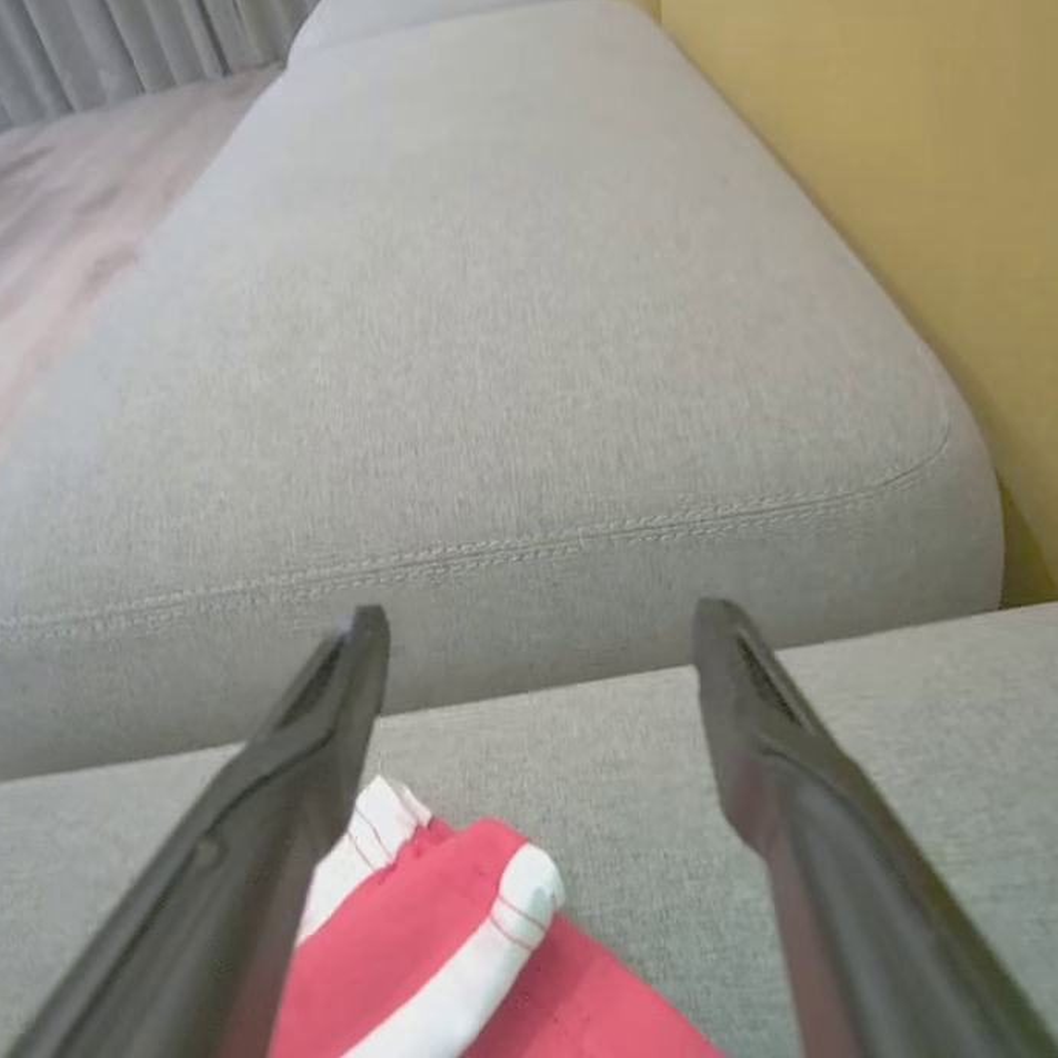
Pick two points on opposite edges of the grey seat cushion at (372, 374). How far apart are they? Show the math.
True size ~ 49.1 cm
Edges: (20, 435), (877, 288)
Apparent size = sqrt((877 - 20)**2 + (435 - 288)**2) = 870 px
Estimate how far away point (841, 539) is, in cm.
33.0
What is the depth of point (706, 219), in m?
0.48
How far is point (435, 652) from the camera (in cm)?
34.1
